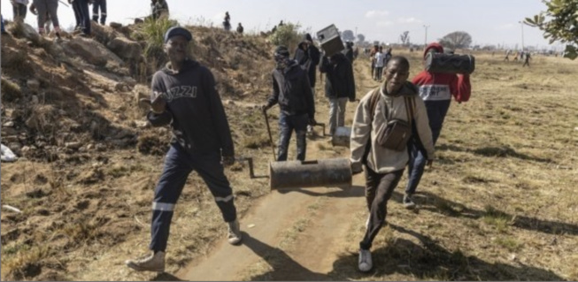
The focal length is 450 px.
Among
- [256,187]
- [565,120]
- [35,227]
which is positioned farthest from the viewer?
[565,120]

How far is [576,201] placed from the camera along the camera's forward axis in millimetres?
6562

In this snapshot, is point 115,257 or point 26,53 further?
point 26,53

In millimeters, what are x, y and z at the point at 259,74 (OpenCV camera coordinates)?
(-1199, -2725, 18547)

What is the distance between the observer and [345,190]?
6.80 meters

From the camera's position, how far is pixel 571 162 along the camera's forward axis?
8.89 meters

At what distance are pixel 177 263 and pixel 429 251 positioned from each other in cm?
263

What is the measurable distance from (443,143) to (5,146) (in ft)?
27.3

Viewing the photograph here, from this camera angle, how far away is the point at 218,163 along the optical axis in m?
4.40

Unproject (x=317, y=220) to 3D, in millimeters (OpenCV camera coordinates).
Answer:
(359, 1010, 5727)

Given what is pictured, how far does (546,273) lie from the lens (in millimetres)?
4531

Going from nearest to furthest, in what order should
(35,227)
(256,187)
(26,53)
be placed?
(35,227) < (256,187) < (26,53)

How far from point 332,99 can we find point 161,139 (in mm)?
3273

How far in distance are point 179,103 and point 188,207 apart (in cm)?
217

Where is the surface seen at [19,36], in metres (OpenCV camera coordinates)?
(-6.01, -2.33, 10.06)

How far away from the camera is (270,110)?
42.0 ft

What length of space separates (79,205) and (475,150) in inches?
297

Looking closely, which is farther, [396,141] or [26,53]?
[26,53]

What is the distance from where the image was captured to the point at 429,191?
22.2ft

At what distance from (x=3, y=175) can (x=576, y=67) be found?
58367 millimetres

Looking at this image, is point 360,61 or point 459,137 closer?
point 459,137

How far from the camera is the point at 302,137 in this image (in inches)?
263

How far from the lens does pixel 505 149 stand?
948 centimetres
